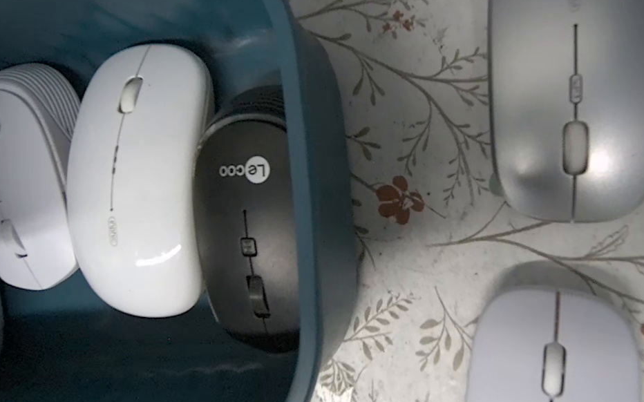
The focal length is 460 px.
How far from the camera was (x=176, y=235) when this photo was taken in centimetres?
19.4

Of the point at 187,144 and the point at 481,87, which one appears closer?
the point at 481,87

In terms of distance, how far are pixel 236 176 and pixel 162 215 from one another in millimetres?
35

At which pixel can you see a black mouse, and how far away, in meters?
[249, 226], 0.178 meters

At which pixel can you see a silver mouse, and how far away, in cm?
[575, 52], 13.5 cm

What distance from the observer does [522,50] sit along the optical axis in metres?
0.144

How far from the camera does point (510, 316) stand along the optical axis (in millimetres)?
156

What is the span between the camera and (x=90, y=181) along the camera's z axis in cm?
20.7

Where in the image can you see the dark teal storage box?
(314,155)

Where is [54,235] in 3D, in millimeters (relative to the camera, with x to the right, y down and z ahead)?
(-111, 13, 227)

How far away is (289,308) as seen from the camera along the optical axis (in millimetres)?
178

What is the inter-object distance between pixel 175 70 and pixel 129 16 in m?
0.025

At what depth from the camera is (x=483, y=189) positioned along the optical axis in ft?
0.567

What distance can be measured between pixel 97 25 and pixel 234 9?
0.062 meters

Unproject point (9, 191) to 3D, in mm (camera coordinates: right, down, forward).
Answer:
(-130, -4, 229)

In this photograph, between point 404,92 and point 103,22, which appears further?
point 103,22

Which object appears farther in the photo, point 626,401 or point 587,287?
point 587,287

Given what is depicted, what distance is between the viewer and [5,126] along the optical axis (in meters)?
0.230

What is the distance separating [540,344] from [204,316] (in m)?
0.147

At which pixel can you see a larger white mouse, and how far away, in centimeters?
(137, 182), 19.6 centimeters

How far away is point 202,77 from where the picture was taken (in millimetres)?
210
